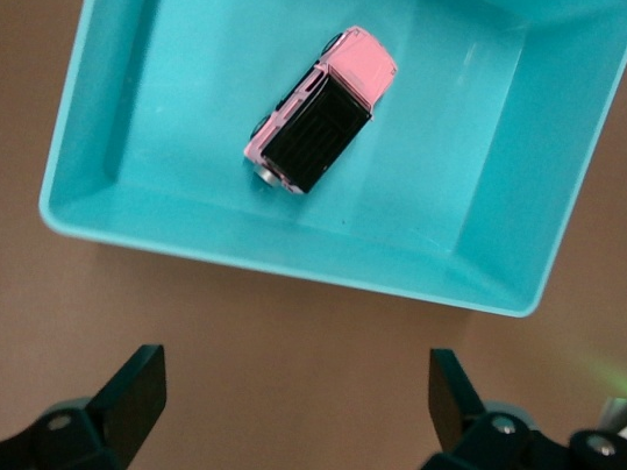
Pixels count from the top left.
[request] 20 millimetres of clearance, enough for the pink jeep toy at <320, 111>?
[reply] no
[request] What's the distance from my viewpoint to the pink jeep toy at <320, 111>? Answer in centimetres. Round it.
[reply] 31 centimetres
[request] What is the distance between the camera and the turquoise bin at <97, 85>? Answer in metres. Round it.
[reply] 0.24 metres
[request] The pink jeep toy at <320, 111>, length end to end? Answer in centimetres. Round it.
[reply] 13 centimetres
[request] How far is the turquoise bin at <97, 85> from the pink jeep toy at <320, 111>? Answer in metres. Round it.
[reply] 0.14 metres
